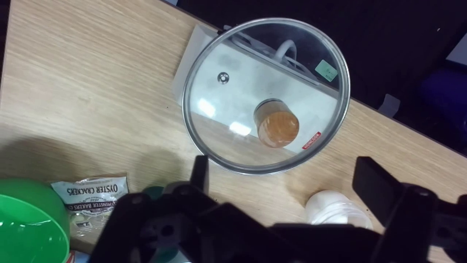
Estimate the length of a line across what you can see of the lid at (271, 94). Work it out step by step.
Actual span ≈ 16.2 cm
Edges: (182, 109), (350, 82)
Span in pixels = √((350 − 182)² + (109 − 82)²) = 170 px
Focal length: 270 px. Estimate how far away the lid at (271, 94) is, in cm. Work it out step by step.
Depth = focal length × actual span ÷ span in pixels = 270 × 16.2 ÷ 170 = 25.7 cm
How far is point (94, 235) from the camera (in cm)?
43.2
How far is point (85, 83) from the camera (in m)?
0.32
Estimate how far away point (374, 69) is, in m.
1.18
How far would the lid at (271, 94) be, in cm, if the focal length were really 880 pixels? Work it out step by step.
Depth = focal length × actual span ÷ span in pixels = 880 × 16.2 ÷ 170 = 83.9 cm
